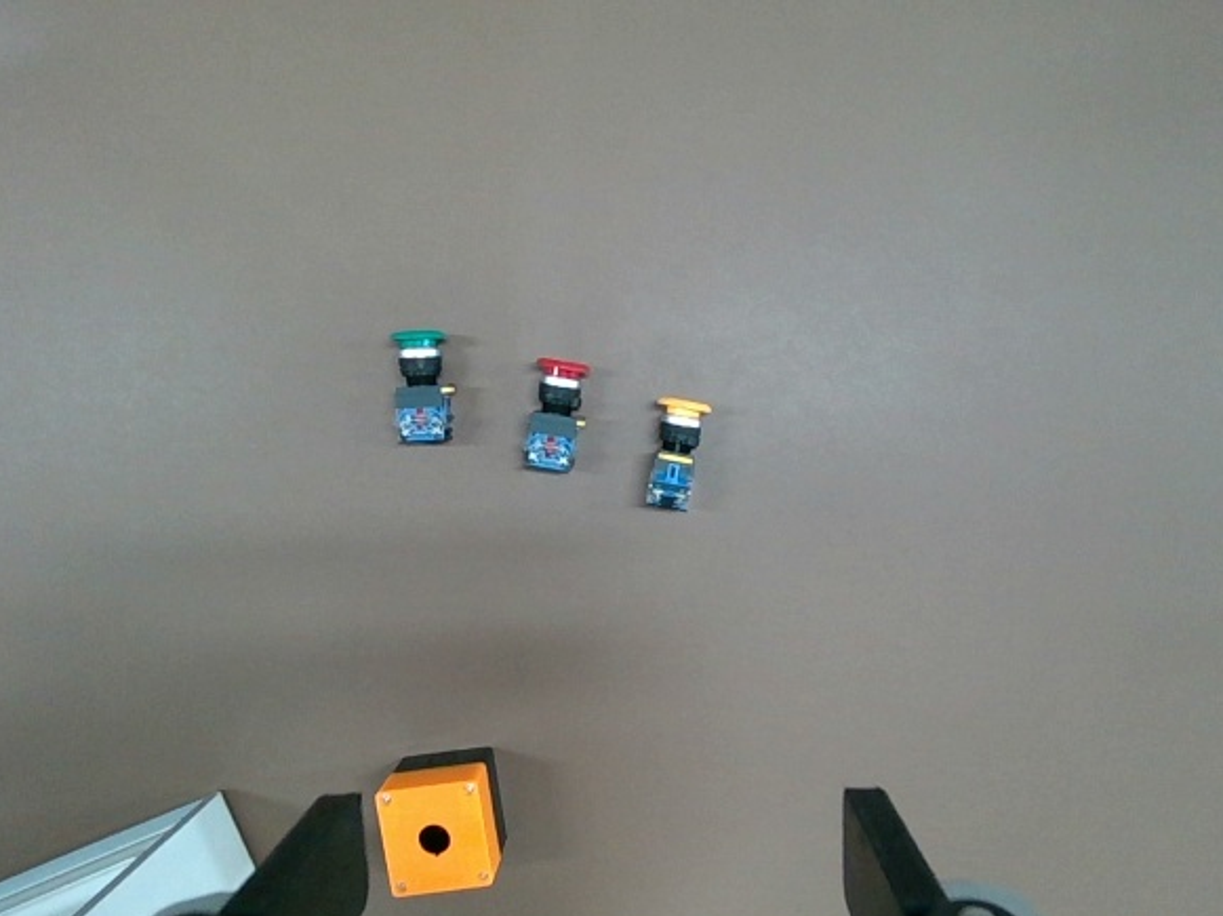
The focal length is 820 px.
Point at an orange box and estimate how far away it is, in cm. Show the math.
Pixel: (438, 809)
Endpoints: (431, 754), (450, 889)
Apparent size = √((450 − 431)² + (889 − 754)²) = 136 px
Actual size ≈ 9.7 cm
Distance = focal length × actual size / apparent size = 820 × 9.7 / 136 = 58.5 cm
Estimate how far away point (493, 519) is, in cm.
61.0
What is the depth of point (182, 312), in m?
0.59
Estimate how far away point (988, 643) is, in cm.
62.5
